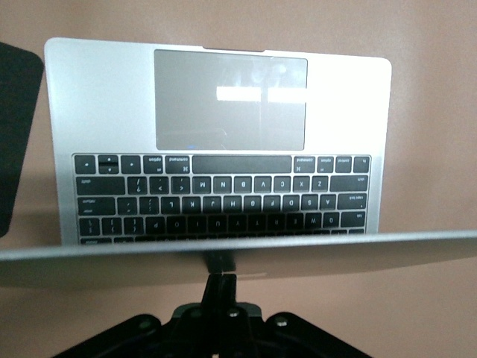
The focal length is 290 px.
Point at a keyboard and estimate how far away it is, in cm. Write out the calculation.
Location: (138, 198)
Edge pixels: (75, 199), (367, 199)
Apparent span = 367 - 75 = 292 px
Real span ≈ 27.2 cm
Depth = focal length × real span / apparent span = 290 × 27.2 / 292 = 27.0 cm
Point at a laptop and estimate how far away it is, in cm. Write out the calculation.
Location: (182, 142)
Edge pixels: (54, 141), (384, 141)
Apparent span = 384 - 54 = 330 px
Real span ≈ 30.0 cm
Depth = focal length × real span / apparent span = 290 × 30.0 / 330 = 26.4 cm
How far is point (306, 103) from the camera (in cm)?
26.5
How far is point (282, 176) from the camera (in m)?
0.27
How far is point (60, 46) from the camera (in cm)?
22.8
